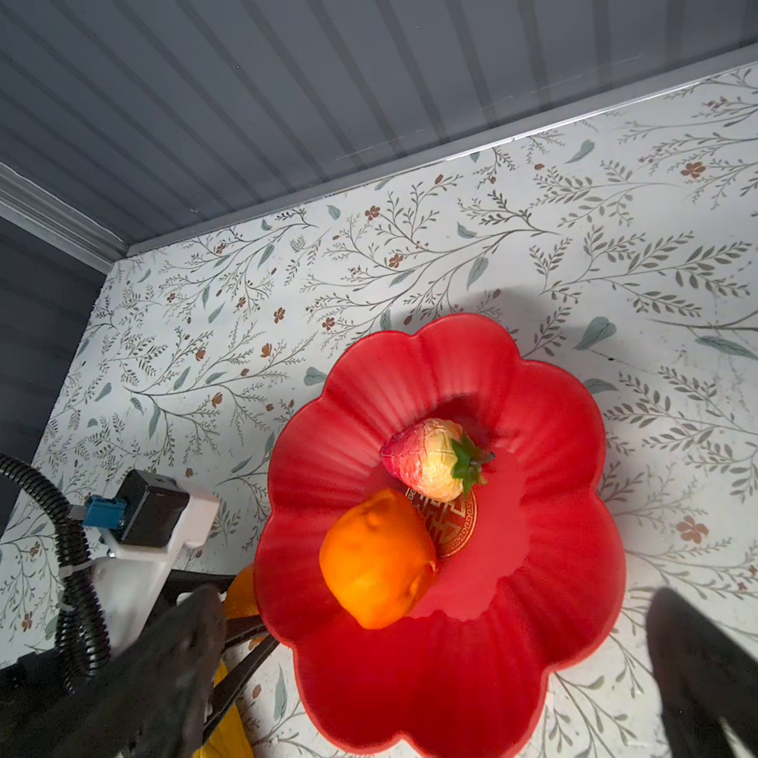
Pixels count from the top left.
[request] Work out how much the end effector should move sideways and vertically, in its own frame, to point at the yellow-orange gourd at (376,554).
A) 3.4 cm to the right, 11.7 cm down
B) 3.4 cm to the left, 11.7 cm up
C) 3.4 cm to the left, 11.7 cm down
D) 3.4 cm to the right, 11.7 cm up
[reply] C)
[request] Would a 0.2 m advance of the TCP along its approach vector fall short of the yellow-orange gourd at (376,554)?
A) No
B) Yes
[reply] A)
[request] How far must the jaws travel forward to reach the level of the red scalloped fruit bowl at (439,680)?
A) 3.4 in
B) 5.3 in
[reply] A)
